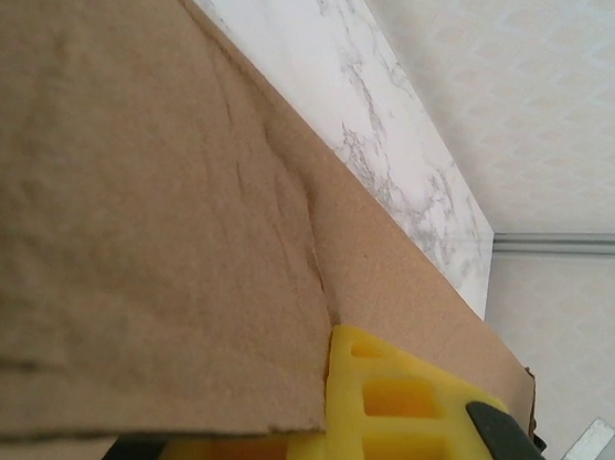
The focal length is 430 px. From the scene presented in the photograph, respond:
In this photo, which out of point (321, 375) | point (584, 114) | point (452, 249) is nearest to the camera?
point (321, 375)

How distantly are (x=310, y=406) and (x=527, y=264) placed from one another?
84.4cm

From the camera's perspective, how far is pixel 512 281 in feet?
2.616

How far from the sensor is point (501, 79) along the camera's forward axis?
473mm

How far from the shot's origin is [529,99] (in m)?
0.488

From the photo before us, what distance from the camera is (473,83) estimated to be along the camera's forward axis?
0.491 m

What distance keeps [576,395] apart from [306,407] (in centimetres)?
77.7

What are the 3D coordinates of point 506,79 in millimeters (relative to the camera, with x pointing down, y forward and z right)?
(-169, 471, 223)

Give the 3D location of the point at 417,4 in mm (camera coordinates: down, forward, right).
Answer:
(-224, 418, 110)

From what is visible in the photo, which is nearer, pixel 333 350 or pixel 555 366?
pixel 333 350

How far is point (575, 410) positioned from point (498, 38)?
0.579m

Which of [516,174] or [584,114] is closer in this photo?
[584,114]

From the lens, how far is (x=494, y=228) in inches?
31.12

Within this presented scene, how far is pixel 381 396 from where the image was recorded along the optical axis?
72mm

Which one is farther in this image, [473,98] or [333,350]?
[473,98]

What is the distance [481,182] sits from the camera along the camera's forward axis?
670 millimetres

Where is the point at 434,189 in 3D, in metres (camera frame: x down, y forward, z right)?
(-0.052, 0.542, 0.161)

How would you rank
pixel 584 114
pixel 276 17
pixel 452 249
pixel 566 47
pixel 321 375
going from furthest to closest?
pixel 452 249 > pixel 584 114 > pixel 566 47 > pixel 276 17 > pixel 321 375

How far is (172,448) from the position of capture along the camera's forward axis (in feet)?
0.180

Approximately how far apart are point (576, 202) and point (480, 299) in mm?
215

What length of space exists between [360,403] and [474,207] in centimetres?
67.8

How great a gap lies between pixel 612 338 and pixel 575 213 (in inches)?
8.17

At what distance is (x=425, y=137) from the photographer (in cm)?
52.2
